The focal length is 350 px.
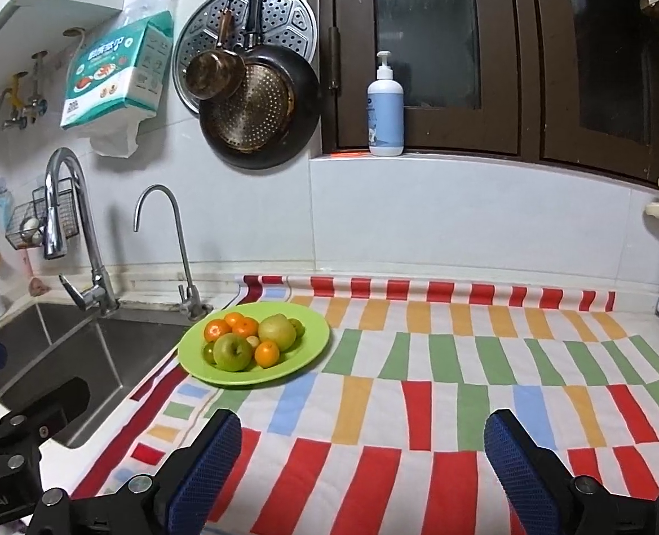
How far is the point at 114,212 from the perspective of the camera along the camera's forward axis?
719mm

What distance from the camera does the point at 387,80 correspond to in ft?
1.70

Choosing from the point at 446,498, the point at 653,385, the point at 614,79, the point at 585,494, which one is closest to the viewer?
the point at 585,494

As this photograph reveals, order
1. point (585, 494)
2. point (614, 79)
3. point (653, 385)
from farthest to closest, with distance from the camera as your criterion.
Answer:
point (614, 79) > point (653, 385) > point (585, 494)

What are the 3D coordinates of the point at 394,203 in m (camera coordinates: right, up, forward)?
(0.108, 0.110, 0.575)

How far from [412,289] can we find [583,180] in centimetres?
37.2

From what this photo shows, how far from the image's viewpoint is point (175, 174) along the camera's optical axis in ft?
2.13

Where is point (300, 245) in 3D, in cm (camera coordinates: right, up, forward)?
(-5.4, 4.0, 64.2)

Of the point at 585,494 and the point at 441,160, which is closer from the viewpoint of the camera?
the point at 585,494

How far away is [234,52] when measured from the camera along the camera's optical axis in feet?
1.60

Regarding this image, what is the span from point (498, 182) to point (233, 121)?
1.485ft

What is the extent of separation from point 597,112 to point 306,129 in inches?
21.67

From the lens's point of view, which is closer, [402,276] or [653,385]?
[653,385]

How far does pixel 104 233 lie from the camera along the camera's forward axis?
0.75 meters

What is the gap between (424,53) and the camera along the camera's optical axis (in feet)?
1.77

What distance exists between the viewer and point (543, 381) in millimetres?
359

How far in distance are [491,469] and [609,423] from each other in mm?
170

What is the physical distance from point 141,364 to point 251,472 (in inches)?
12.64

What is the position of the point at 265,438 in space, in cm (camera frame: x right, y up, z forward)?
(-6.8, -17.0, 31.8)

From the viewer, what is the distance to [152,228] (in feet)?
2.32

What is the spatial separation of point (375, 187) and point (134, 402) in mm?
490

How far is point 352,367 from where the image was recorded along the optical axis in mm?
426

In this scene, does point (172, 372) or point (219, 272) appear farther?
point (219, 272)
